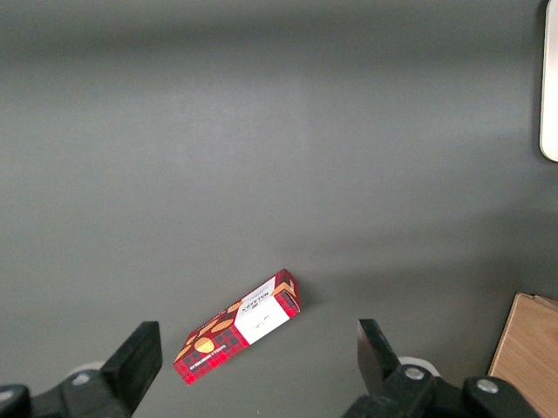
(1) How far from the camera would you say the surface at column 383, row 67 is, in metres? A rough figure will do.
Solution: Looks like 0.52 m.
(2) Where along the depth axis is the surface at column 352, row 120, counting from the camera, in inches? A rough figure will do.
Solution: Somewhere near 21 in.
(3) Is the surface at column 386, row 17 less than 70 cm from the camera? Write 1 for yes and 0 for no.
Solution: 1
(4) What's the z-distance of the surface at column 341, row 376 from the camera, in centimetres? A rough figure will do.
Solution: It's 60 cm away.
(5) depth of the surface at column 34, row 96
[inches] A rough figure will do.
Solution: Close to 21 in.
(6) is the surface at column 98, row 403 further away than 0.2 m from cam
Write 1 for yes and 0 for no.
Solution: 0
